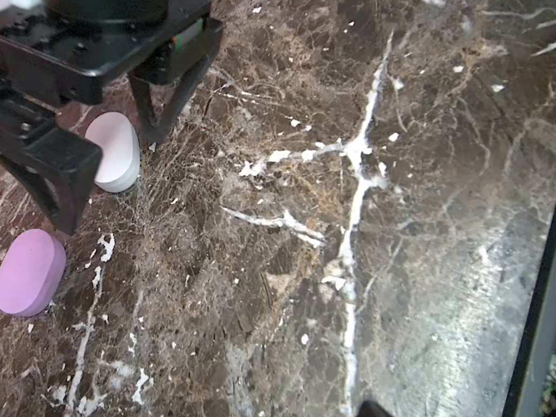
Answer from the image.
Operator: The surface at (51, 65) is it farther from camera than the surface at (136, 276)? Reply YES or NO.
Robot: NO
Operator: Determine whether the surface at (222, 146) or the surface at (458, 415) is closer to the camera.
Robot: The surface at (458, 415) is nearer.
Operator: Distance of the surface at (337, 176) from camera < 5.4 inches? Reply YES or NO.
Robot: NO
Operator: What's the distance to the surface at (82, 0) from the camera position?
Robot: Its depth is about 5.0 inches.
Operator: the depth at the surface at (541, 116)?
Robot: That's 11.5 inches.
